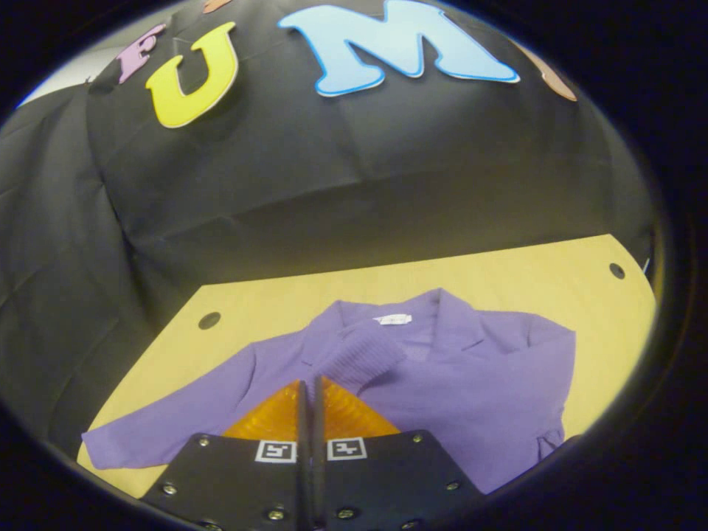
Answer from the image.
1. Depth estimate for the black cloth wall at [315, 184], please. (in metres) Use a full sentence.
From the lens, the black cloth wall at [315, 184] is about 0.383 m away.
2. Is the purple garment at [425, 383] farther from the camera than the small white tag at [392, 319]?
no
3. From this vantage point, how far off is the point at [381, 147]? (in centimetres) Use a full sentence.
The point at [381, 147] appears at a camera distance of 33.2 cm.
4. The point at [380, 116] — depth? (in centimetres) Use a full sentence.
From the viewpoint of this photo, the point at [380, 116] is 30.1 cm away.
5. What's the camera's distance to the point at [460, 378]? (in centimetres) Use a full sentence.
The point at [460, 378] has a depth from the camera of 20.3 cm.
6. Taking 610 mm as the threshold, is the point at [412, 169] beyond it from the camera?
no
